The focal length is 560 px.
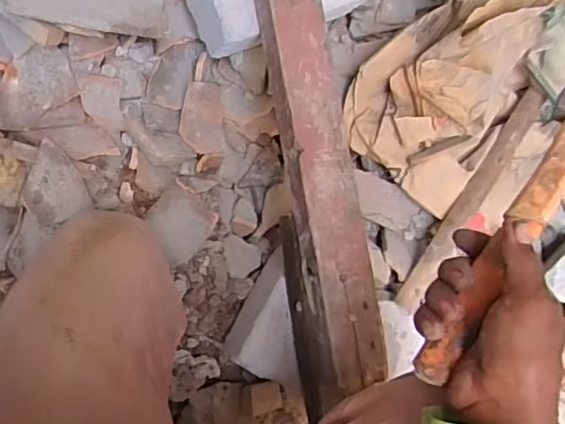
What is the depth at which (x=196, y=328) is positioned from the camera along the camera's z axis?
2.233 feet

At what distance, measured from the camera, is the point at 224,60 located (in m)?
0.697

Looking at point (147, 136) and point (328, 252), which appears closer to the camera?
point (328, 252)

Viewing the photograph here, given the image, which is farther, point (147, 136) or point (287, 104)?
point (147, 136)

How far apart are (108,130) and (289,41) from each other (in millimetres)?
234

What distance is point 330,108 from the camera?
58.1 centimetres

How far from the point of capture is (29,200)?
0.577 metres

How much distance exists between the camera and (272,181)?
0.707m

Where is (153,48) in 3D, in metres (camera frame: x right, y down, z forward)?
(-0.161, -0.199, 0.653)

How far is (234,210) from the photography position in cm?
71.9

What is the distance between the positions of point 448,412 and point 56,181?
17.31 inches

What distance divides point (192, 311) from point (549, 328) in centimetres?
40.9

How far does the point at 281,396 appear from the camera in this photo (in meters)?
0.761

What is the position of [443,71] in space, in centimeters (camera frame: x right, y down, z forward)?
(19.5, -18.0, 75.6)

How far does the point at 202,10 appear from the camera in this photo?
614 mm

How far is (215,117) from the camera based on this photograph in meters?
0.693

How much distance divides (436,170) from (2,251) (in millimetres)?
575

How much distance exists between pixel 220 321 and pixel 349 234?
0.221m

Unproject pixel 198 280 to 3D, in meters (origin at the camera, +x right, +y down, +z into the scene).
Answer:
(-0.110, 0.084, 0.684)

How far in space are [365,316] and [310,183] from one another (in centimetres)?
14.7
